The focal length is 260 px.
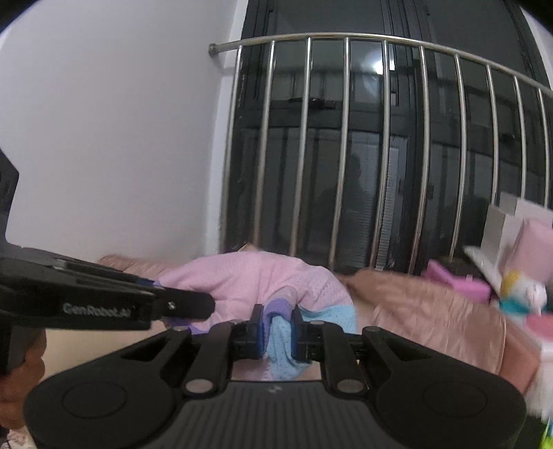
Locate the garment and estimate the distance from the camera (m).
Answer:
[241,276], 0.162 m

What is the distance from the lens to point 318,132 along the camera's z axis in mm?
791

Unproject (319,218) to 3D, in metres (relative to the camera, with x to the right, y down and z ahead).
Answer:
(0.142, -0.107, 0.851)

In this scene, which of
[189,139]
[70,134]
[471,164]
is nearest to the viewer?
[70,134]

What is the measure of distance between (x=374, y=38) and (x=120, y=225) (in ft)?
3.189

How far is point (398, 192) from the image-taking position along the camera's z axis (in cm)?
76.9

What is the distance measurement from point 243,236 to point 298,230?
0.239 m

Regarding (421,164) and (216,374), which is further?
(421,164)

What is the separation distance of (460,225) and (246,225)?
2.438 feet

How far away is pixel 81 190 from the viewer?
0.464 metres

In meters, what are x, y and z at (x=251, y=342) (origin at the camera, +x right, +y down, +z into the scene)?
(-0.010, 0.034, 0.092)

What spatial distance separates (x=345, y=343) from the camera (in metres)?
0.082

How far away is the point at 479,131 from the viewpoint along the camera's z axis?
1.830 ft

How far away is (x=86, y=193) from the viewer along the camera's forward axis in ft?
1.574

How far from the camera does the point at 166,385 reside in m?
0.053

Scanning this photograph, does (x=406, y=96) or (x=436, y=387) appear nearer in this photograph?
(x=436, y=387)

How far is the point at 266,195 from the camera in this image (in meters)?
0.862

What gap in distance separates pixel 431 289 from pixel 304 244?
0.469 meters
